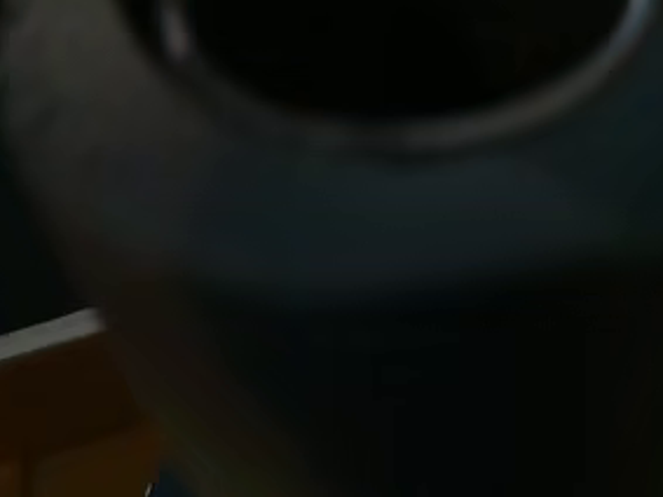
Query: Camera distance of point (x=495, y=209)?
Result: 33 millimetres
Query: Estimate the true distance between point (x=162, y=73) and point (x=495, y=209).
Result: 13 millimetres
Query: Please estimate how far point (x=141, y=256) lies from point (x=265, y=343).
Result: 5 millimetres
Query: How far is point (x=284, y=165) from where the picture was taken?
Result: 34 millimetres
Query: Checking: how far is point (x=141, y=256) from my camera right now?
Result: 34 millimetres
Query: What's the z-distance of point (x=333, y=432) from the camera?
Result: 38 millimetres
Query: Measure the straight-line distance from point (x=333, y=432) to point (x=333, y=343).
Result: 6 millimetres
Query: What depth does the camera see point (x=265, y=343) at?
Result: 35 millimetres
